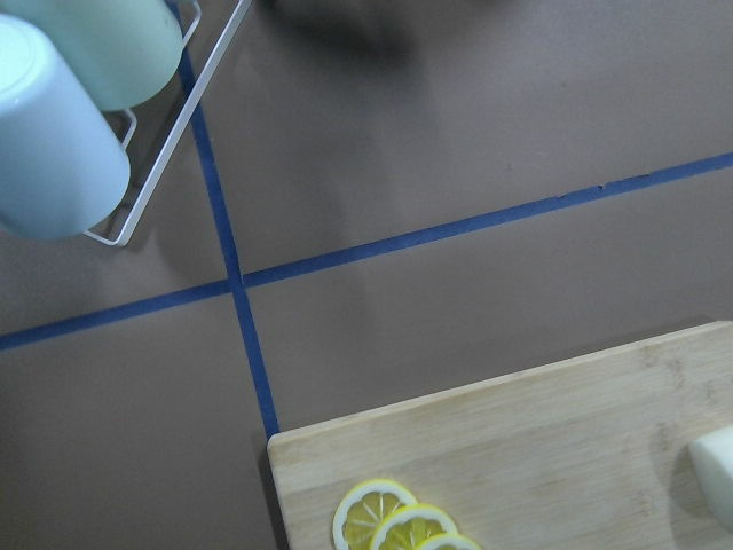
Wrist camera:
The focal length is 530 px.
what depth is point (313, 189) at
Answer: 37.4 cm
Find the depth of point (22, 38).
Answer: 22.7 cm
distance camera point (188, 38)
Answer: 37.6 cm
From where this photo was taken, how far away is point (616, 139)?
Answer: 38.3 cm
